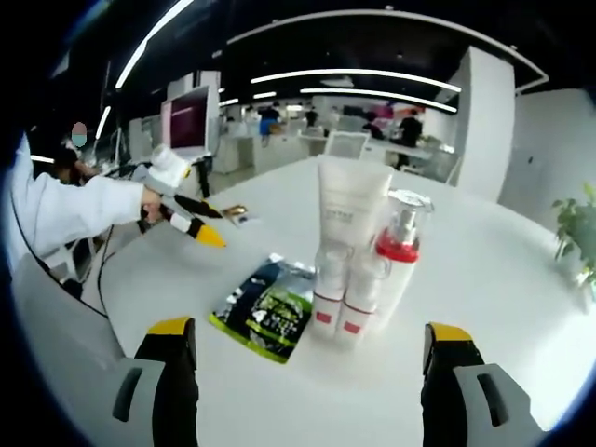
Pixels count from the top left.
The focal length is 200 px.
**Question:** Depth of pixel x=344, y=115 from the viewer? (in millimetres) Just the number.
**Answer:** 3365

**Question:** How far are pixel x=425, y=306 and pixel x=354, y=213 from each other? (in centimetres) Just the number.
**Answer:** 19.9

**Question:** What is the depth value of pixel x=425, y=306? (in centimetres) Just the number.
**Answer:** 23.7

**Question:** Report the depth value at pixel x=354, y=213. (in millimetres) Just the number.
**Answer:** 153

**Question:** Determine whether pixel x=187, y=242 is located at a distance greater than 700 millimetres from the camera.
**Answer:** nope

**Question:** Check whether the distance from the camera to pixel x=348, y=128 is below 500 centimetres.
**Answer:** yep

